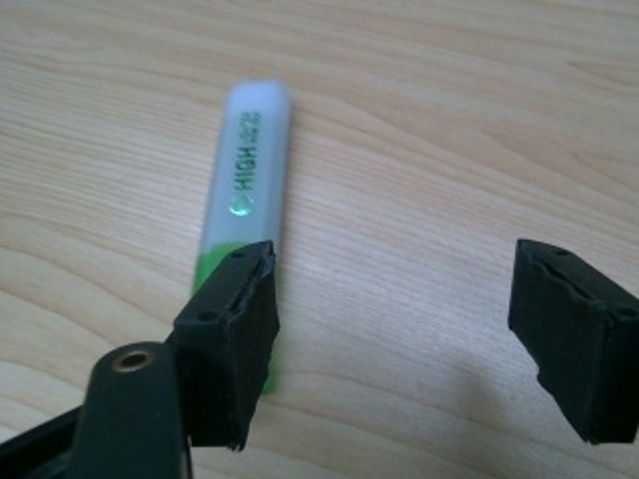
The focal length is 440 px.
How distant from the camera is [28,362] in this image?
0.136m

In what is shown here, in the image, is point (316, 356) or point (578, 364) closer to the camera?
point (578, 364)

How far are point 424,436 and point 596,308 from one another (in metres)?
0.064

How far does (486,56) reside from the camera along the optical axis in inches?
7.46

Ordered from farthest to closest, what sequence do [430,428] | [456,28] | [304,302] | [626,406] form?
[456,28] → [304,302] → [430,428] → [626,406]

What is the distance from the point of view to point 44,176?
0.178 meters

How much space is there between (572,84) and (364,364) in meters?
0.148

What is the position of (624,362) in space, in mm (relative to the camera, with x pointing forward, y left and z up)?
(64, -48, -19)

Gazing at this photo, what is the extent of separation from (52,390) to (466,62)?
0.643ft

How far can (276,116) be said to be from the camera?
16.3 cm

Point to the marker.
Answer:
(248,170)

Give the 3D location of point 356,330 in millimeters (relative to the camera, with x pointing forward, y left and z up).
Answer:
(129, -11, -27)

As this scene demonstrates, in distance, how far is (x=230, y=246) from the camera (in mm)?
133

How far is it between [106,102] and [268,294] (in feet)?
0.503

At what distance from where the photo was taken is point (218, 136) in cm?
16.3

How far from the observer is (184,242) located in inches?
6.03

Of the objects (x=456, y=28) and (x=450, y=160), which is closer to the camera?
(x=450, y=160)

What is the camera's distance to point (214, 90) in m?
0.195
